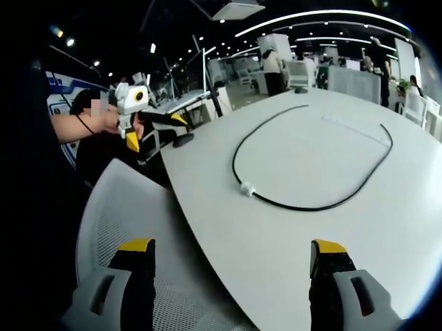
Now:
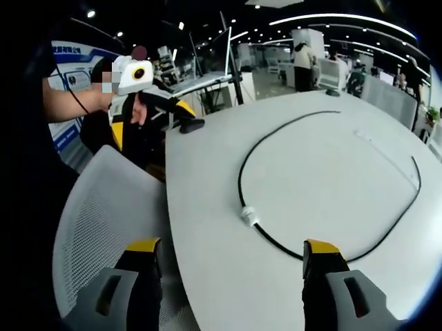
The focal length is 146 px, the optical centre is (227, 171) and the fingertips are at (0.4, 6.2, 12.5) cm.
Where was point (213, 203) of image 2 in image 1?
[216, 187]
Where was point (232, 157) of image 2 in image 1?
[223, 154]
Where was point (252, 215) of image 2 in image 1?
[249, 187]
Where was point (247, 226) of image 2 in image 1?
[247, 196]
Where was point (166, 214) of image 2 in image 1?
[177, 206]
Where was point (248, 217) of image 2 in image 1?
[246, 189]
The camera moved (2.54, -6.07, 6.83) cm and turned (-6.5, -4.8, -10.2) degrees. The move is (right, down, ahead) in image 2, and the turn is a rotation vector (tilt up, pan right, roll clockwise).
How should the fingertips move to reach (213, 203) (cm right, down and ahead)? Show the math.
In image 1: (216, 187)
Lens distortion: small
Without the rotation = (216, 187) rotated by (6.5, 4.8, 10.2) degrees = (227, 169)
Parallax in y = 169 - 203 = -34 px
Pixels from centre = 169 - 171 = -2 px
Depth = (focal length * move down - pixels from centre * move ahead) / parallax = (146 * (-6.07) - (-2) * 6.83) / (-34) = (-886.22 - (-13.66)) / (-34) = -872.56 / (-34) = 25.7 cm
Right of the camera ~ -2.6 cm
Down from the camera ~ 5.8 cm
From the fingertips = (right, down, depth) - fingertips = (-2.6, 5.8, 25.7) - (0.4, 6.2, 12.5) = (-3.0, -0.4, 13.2) cm
Between the fingers? no
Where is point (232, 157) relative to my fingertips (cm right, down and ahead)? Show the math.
In image 1: (223, 154)
Lens distortion: small
Without the rotation = (223, 154) rotated by (6.5, 4.8, 10.2) degrees = (240, 138)
Parallax in y = 138 - 157 = -19 px
Pixels from centre = 138 - 171 = -33 px
Depth = (focal length * move down - pixels from centre * move ahead) / parallax = (146 * (-6.07) - (-33) * 6.83) / (-19) = (-886.22 - (-225.39)) / (-19) = -660.83 / (-19) = 34.8 cm
Right of the camera = (x - centre x) * depth / focal length = (232 - 227) * 34.8 / 146 = 1.2 cm
Down from the camera = (y - centre y) * depth / focal length = (157 - 171) * 34.8 / 146 = -3.3 cm
From the fingertips = (right, down, depth) - fingertips = (1.2, -3.3, 34.8) - (0.4, 6.2, 12.5) = (0.8, -9.5, 22.3) cm
Between the fingers? no
